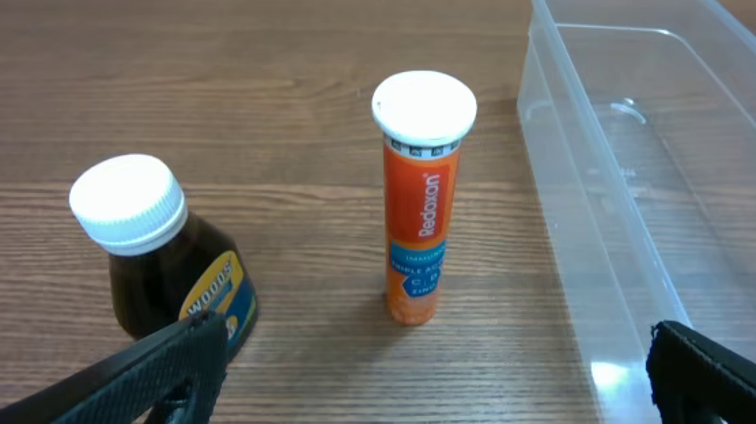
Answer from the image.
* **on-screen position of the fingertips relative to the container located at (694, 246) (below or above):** below
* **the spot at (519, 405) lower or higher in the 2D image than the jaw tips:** lower
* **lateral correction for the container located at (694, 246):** right
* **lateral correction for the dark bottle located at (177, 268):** left
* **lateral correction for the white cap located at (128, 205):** left
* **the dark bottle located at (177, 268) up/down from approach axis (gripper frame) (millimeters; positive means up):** -26
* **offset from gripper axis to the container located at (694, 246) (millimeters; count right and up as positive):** [166, -89]
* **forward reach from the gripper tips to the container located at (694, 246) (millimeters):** 164
